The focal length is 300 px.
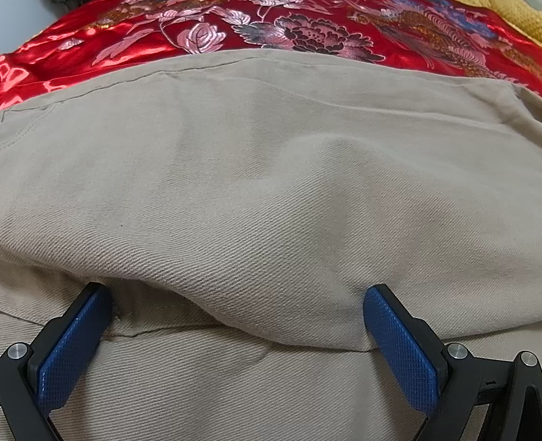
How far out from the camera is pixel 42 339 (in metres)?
0.061

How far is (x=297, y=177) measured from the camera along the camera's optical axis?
4.26 inches

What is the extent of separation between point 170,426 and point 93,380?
0.096ft

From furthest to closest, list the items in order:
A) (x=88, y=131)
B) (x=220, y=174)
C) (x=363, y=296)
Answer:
(x=88, y=131) > (x=220, y=174) > (x=363, y=296)

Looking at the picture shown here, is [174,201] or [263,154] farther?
[263,154]

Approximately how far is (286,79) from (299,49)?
0.070 m

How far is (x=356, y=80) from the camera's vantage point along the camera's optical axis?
0.186m

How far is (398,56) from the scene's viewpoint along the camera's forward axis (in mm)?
233

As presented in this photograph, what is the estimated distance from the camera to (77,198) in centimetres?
9.9

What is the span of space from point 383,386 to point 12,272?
0.497ft

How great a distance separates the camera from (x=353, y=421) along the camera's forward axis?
0.074 m

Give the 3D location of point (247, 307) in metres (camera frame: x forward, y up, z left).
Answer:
(0.084, -0.025, 0.007)

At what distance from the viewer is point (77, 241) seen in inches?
3.32

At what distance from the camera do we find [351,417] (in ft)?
0.245

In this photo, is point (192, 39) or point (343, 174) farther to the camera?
point (192, 39)

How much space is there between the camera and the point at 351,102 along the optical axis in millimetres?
174

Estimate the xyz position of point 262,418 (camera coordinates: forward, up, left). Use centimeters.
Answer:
(7.5, -5.9, 0.1)

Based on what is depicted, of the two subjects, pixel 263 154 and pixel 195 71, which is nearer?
pixel 263 154

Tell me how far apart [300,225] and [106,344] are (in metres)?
0.078

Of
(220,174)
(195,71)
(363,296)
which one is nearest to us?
(363,296)

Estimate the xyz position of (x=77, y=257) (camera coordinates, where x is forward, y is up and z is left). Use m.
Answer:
(0.083, -0.013, 0.063)

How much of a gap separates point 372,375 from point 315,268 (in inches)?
1.68
